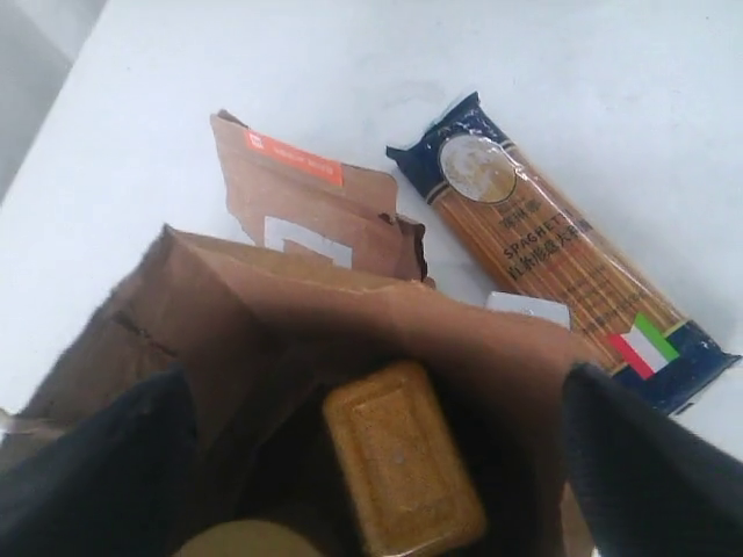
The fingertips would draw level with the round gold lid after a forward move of 8.4 centimeters.
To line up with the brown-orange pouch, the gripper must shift left.
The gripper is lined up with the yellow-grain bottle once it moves 1.2 centimeters right and 10.1 centimeters down.
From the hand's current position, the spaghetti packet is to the right.
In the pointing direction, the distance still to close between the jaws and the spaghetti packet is 29.3 centimeters.
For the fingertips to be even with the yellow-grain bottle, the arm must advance 10.3 centimeters.
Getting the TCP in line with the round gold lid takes 5.4 centimeters left and 12.6 centimeters down.
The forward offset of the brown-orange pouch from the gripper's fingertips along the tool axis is 23.1 centimeters.
